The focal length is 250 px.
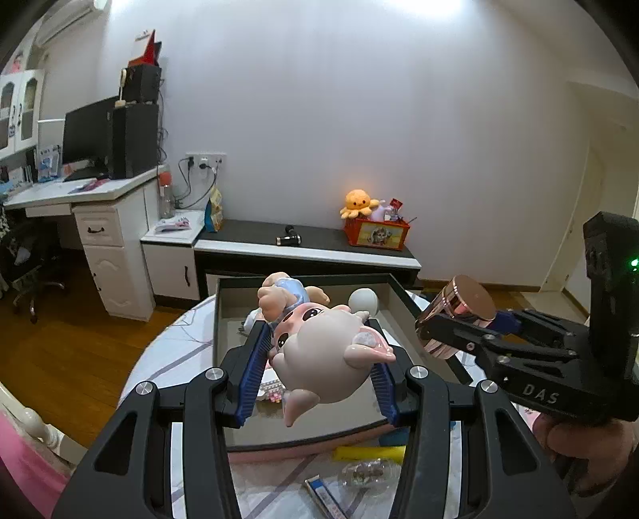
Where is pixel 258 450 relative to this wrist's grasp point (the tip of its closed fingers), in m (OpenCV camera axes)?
(-0.044, 0.116, 0.021)

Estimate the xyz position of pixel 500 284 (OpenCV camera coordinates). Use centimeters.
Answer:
(184.4, 22.1, 191.9)

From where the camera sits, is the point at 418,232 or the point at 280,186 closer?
the point at 280,186

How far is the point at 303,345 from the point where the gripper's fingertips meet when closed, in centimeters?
4.8

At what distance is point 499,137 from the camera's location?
1.21 meters

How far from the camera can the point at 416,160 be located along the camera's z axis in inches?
51.05

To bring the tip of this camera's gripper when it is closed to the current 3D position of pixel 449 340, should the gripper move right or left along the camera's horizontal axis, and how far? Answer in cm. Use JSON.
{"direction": "right", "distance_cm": 8.7}

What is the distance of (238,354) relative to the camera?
85 millimetres

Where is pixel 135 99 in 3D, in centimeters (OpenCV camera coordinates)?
(-82.8, -75.9, 72.7)

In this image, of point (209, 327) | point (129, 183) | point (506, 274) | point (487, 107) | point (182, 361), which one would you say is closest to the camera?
point (182, 361)

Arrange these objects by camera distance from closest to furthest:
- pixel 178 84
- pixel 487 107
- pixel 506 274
pixel 178 84, pixel 487 107, pixel 506 274

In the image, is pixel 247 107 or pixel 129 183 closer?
pixel 129 183

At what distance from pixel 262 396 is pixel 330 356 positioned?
0.606 ft

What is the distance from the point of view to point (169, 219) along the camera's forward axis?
115.4 centimetres

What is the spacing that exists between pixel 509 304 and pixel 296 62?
253.6 centimetres

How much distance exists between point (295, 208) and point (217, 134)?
2.028ft

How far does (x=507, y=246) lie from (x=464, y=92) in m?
1.37

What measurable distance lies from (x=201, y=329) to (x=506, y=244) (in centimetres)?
231.7

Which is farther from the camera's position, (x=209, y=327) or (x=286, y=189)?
(x=286, y=189)

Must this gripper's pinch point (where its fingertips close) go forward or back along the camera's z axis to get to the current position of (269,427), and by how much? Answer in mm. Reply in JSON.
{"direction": "forward", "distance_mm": 77}

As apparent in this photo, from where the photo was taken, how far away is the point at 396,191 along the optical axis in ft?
4.56

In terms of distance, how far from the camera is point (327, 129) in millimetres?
1177

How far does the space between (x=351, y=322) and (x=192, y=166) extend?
4.612 ft

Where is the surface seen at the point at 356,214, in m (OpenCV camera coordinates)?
(0.221, -0.247, 1.232)

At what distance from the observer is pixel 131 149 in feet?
2.73

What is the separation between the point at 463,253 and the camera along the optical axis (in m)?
1.67

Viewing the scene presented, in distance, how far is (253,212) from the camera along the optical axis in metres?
1.38
